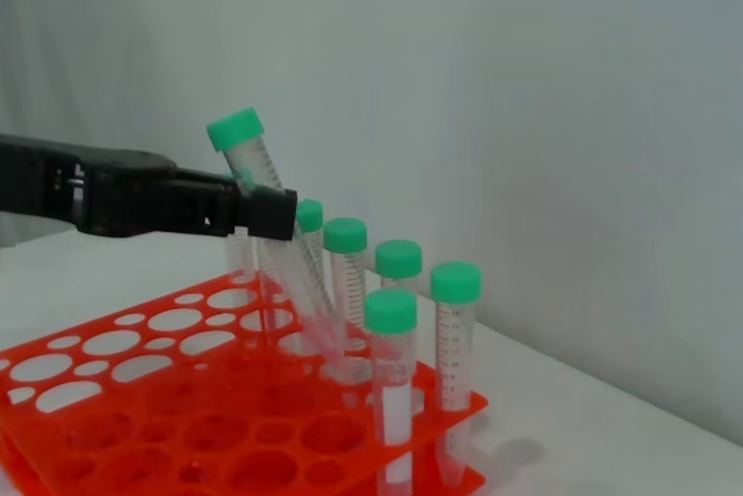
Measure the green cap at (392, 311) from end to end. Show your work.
True size ≈ 2.0 cm
Endpoints: (365, 311), (416, 311)
Apparent size = 416 - 365 = 51 px
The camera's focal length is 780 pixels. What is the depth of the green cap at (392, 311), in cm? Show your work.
Depth = focal length * true size / apparent size = 780 * 2.0 / 51 = 30.6 cm
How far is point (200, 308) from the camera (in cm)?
43.7
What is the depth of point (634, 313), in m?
0.440
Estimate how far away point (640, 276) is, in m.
0.429
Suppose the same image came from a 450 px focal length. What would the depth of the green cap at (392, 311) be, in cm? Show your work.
Depth = focal length * true size / apparent size = 450 * 2.0 / 51 = 17.6 cm
